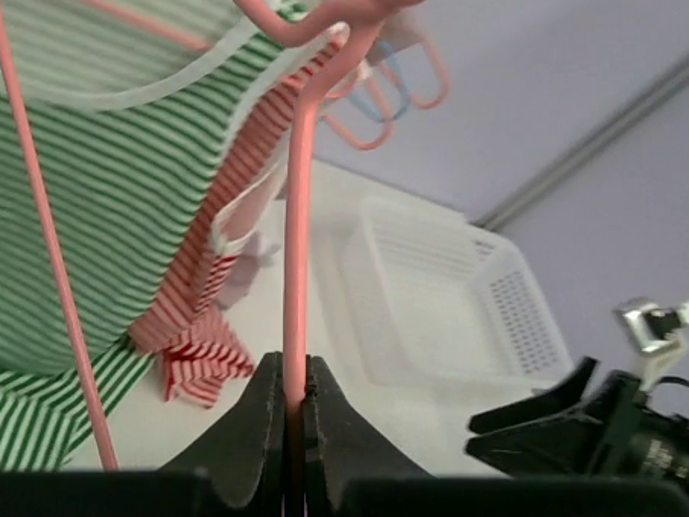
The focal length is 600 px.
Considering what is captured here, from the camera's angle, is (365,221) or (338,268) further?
(338,268)

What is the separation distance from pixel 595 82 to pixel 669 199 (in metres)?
0.216

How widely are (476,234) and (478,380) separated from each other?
0.284m

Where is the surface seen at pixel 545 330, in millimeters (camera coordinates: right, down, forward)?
(303, 110, 911)

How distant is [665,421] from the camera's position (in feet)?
1.426

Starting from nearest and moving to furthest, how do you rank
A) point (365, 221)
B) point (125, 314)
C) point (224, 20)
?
point (224, 20)
point (125, 314)
point (365, 221)

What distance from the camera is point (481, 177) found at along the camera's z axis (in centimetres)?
110.0

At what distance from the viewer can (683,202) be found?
3.079 ft

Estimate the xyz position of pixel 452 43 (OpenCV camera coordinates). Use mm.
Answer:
(147, -294, 843)

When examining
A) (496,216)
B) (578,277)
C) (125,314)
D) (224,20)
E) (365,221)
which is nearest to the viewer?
(224,20)

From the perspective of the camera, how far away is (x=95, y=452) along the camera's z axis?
0.487m

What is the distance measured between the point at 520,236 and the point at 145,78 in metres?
0.936

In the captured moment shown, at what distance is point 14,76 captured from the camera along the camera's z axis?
12.72 inches

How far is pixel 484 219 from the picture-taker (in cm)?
120.7

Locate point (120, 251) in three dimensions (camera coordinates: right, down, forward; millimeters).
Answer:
(-163, -5, 423)

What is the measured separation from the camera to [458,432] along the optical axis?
796 mm

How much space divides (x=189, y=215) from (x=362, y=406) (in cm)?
39.4

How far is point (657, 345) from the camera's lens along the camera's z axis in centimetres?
44.5

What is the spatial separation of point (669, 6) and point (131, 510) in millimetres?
1026

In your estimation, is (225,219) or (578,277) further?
(578,277)

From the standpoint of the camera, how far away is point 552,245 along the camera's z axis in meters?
1.103

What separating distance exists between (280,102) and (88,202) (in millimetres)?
148

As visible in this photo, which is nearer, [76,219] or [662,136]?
[76,219]
